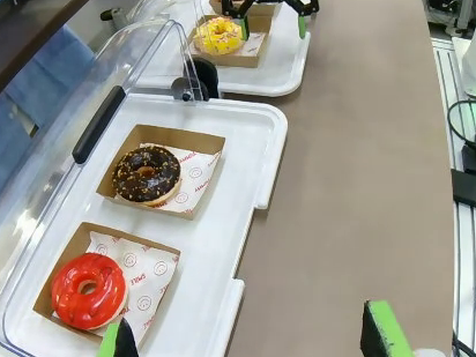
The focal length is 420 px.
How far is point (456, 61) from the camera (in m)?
0.877
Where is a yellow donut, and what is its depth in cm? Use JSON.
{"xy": [217, 36], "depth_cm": 71.7}
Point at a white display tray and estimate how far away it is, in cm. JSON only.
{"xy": [184, 346], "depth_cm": 43.3}
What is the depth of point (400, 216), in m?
0.497
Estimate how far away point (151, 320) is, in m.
0.447
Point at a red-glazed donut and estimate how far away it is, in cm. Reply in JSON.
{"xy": [84, 311], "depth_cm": 43.8}
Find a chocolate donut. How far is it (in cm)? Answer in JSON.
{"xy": [146, 178], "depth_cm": 54.5}
